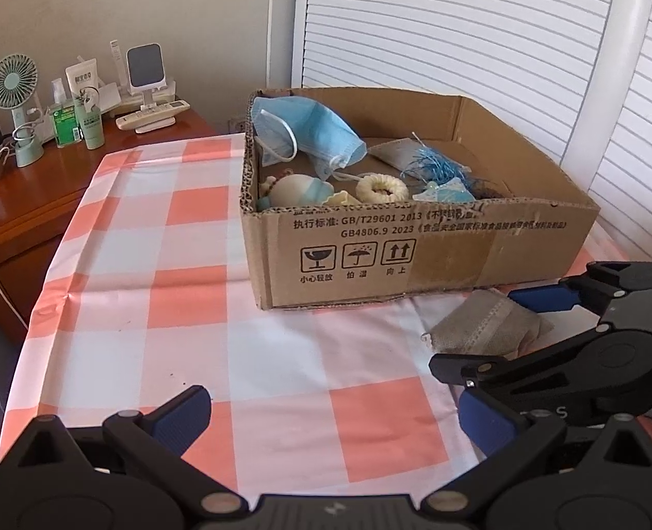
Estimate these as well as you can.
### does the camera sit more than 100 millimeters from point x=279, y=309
Yes.

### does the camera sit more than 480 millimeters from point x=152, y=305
No.

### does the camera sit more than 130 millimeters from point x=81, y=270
Yes.

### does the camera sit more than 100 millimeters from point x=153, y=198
Yes.

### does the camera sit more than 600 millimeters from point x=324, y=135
No.

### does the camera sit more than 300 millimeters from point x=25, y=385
No.

